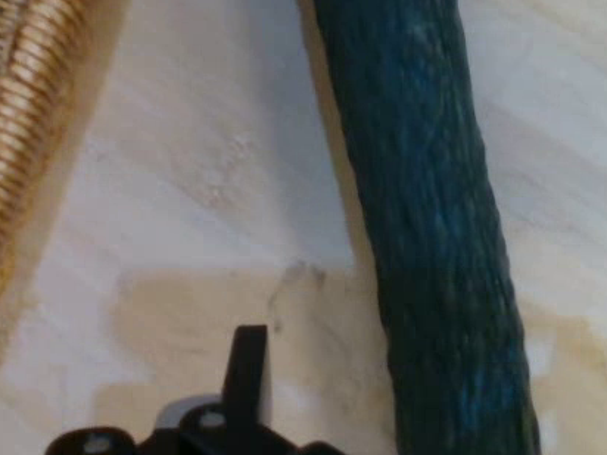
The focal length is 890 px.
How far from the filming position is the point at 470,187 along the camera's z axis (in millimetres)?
222

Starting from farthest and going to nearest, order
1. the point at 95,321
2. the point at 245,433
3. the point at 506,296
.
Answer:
the point at 95,321, the point at 506,296, the point at 245,433

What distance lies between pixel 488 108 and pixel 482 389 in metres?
0.082

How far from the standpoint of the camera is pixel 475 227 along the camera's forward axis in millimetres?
221

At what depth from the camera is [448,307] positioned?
0.712 ft

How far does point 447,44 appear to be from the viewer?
227 millimetres

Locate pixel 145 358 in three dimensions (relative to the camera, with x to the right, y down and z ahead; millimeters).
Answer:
(-44, 37, 251)

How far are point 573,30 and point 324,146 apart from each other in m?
0.078

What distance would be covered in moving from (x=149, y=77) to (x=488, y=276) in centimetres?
11.6

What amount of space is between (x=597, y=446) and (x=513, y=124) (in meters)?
0.089

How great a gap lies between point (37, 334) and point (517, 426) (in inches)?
5.25

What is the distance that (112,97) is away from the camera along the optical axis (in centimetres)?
26.4

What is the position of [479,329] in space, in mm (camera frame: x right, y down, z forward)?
(42, 24, 216)

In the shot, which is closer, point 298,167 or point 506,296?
point 506,296

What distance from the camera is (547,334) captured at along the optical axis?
241 mm

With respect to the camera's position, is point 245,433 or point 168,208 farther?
point 168,208

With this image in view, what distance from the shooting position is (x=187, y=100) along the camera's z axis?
26.2 centimetres

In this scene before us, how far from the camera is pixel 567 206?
24.6 cm

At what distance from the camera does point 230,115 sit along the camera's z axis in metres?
0.260

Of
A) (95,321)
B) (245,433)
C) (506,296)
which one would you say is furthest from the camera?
(95,321)

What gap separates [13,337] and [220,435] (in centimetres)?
14.7

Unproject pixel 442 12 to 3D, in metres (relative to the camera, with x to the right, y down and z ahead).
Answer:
(0.036, -0.055, 0.228)
